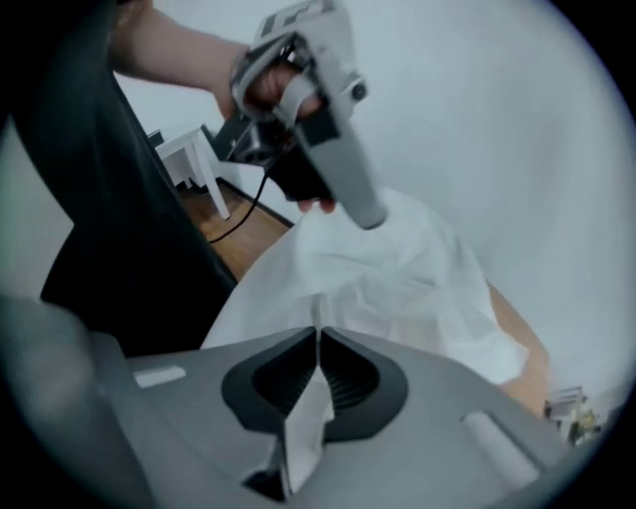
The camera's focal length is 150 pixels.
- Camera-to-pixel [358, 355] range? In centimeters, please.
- Approx. 7.3 cm
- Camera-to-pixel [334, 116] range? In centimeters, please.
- Approx. 6.6 cm
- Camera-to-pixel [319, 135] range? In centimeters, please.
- Approx. 7.2 cm
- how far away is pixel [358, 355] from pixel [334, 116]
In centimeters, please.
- Approx. 13.4 cm
